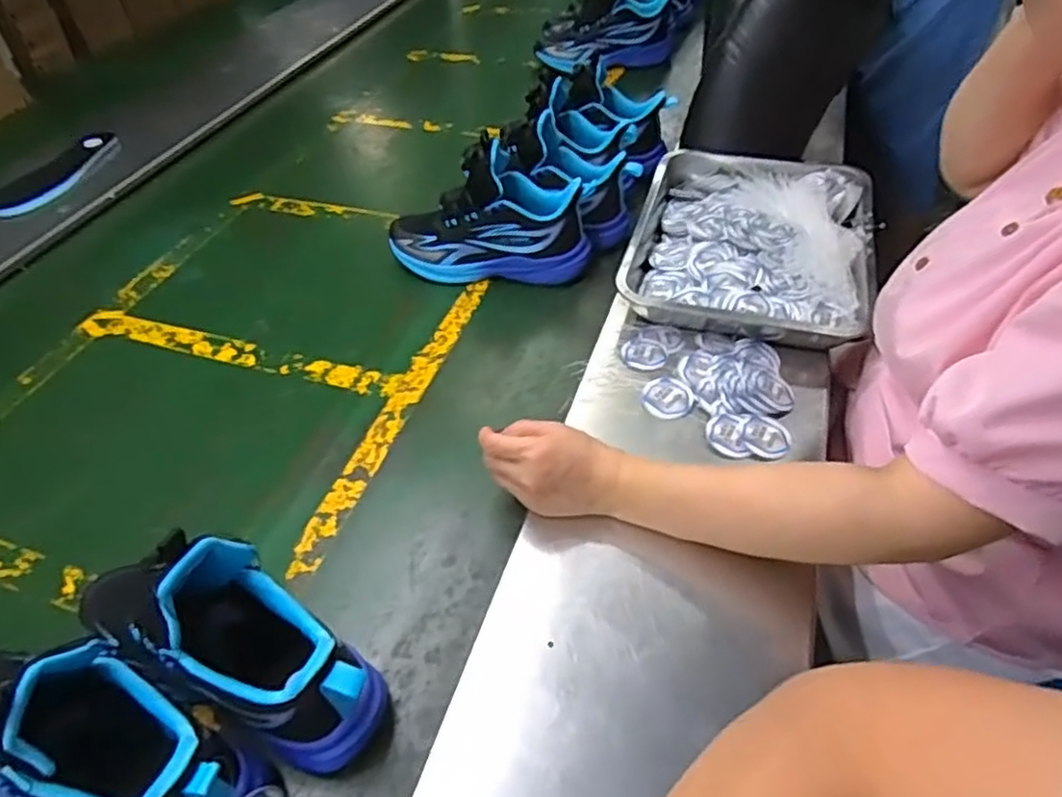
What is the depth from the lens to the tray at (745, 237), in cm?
81.9
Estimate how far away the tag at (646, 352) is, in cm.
73.0
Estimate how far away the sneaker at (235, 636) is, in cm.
47.4
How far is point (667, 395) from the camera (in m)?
0.680
